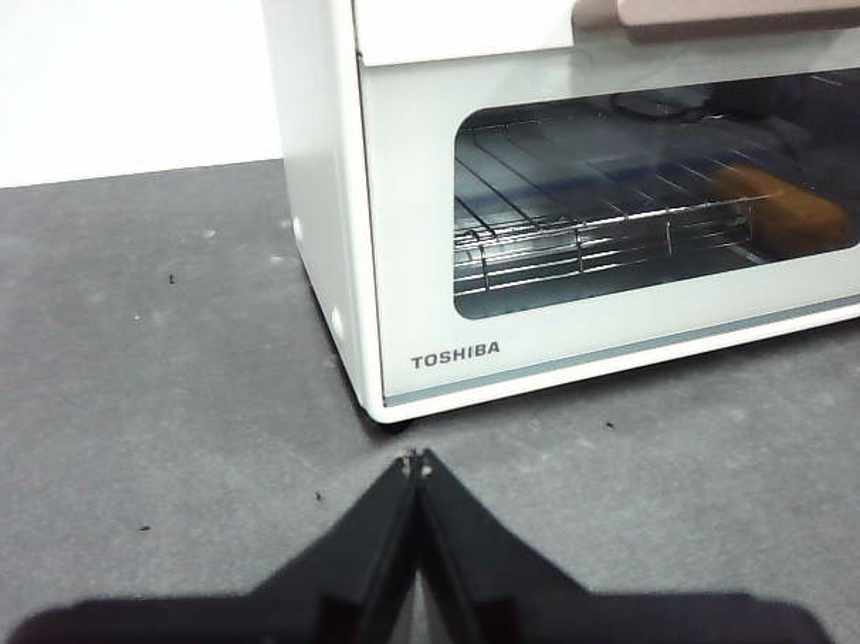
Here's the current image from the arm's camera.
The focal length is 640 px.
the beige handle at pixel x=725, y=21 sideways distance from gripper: right: 10.0 cm
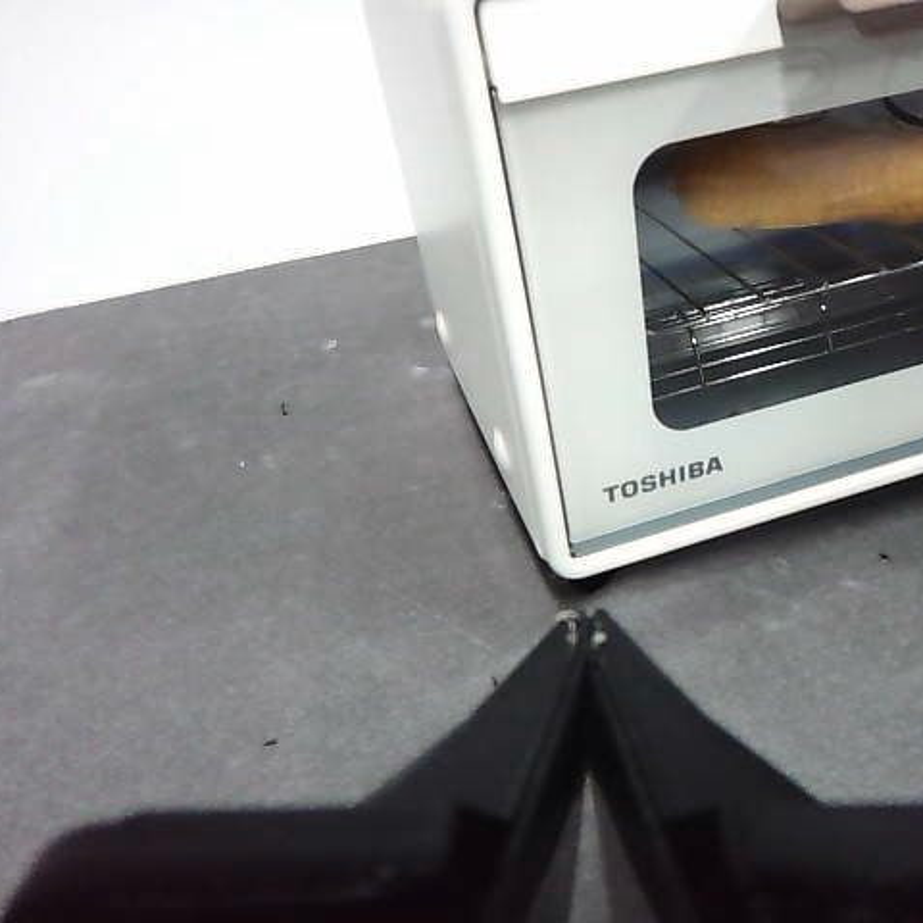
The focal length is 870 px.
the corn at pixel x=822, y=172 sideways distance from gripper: right: 8.3 cm
